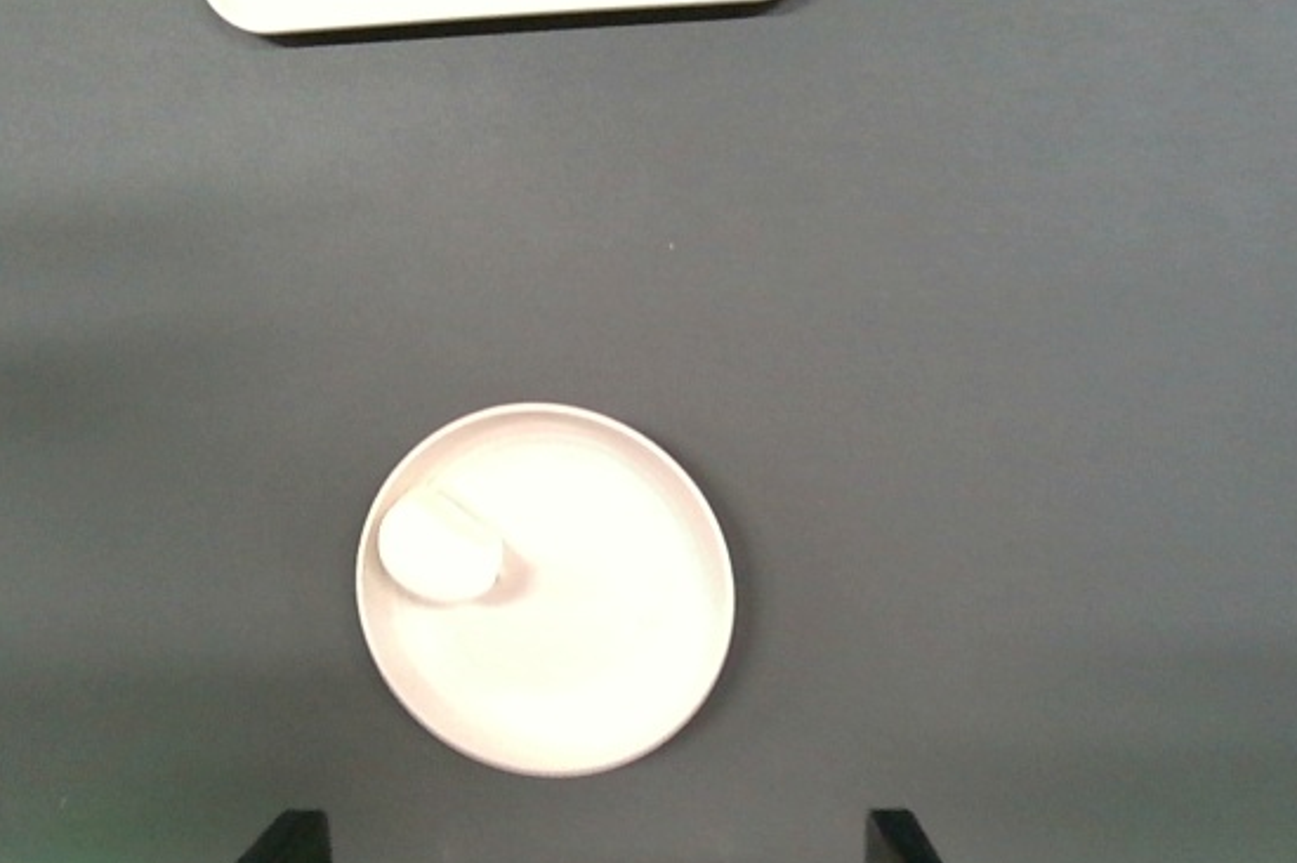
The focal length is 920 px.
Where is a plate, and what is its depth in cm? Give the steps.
Position in the image: (574, 668)
Endpoints: (357, 589), (732, 589)
Apparent size = 732 - 357 = 375 px
True size ≈ 19.6 cm
Distance from the camera = focal length × true size / apparent size = 920 × 19.6 / 375 = 48.1 cm
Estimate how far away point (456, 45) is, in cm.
44.5
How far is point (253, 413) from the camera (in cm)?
48.9
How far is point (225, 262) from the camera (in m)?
0.474
